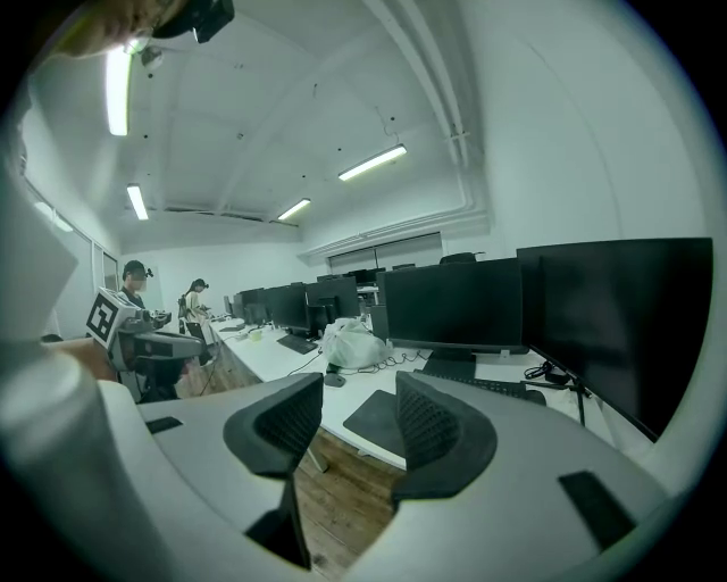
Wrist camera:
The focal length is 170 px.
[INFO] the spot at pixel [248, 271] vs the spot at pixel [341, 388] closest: the spot at pixel [341, 388]
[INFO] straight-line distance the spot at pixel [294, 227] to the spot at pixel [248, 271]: 225 cm
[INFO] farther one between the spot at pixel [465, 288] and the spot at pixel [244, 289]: the spot at pixel [244, 289]
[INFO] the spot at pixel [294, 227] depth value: 548 cm
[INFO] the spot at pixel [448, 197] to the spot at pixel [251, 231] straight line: 497 cm
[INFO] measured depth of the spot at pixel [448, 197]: 279 cm
